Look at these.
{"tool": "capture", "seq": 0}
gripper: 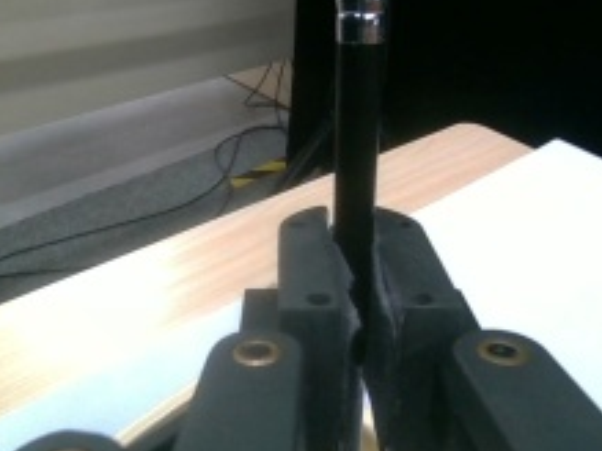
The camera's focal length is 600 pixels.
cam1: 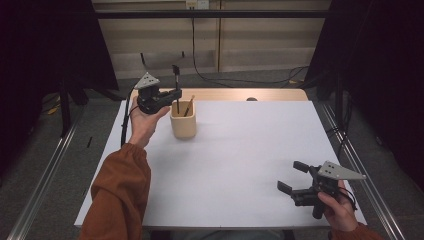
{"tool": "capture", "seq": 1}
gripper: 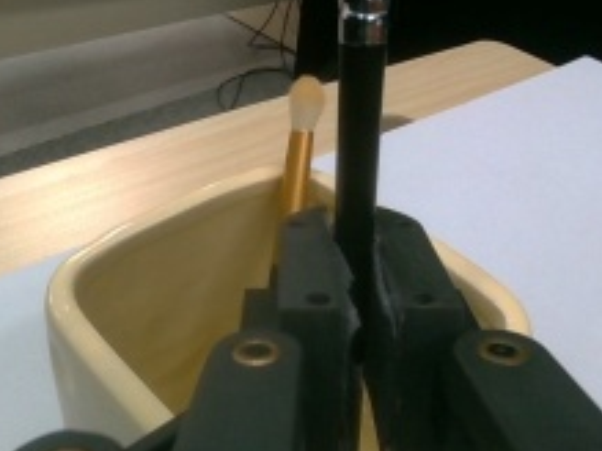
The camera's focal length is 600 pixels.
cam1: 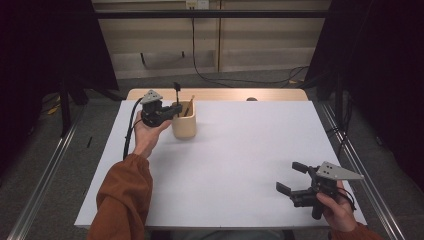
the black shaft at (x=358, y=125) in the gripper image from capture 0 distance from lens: 3 inches
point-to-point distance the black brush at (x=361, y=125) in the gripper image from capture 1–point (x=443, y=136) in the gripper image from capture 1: 13 inches
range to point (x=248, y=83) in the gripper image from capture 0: 85 inches
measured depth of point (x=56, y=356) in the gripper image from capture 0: 14 inches
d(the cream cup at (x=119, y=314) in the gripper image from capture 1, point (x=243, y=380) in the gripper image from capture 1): 3 inches
